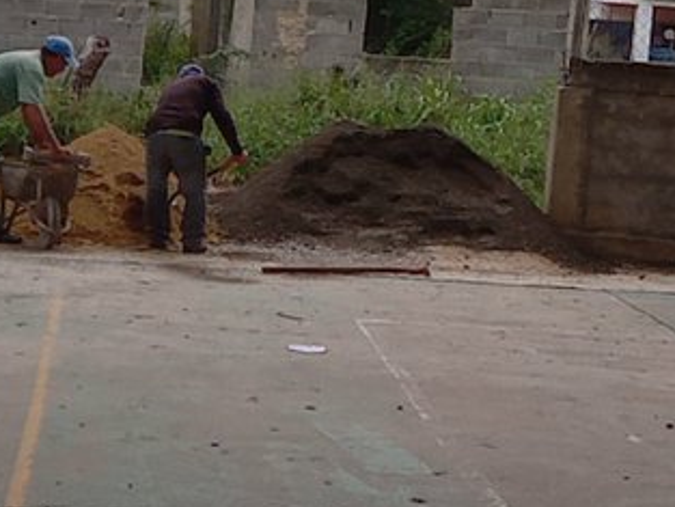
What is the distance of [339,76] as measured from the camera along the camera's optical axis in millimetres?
18042

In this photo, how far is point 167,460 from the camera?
710cm

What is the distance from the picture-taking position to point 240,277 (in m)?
12.8

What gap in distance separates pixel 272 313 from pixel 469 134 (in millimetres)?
6326

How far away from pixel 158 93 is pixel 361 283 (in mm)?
5321

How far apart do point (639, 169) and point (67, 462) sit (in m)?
8.96

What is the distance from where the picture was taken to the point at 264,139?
16749 mm

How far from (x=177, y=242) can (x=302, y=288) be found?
217 centimetres

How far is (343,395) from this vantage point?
8727 millimetres

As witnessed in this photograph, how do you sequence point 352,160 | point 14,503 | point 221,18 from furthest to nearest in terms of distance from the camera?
1. point 221,18
2. point 352,160
3. point 14,503

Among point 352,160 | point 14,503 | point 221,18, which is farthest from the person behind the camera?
point 221,18

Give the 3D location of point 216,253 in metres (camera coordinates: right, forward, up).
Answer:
(-0.93, 13.97, 0.00)

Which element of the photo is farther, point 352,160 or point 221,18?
point 221,18

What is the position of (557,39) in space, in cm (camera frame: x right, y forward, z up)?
(238, 2001, 233)

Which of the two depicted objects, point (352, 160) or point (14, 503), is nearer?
point (14, 503)

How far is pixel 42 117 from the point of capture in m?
13.0

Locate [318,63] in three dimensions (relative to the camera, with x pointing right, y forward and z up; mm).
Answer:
(-218, 19720, 2060)

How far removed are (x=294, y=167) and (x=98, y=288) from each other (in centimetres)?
397

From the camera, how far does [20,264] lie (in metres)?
12.6

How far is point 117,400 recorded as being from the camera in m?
8.16

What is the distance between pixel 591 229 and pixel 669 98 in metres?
1.23

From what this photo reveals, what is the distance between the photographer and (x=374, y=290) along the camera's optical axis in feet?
41.4
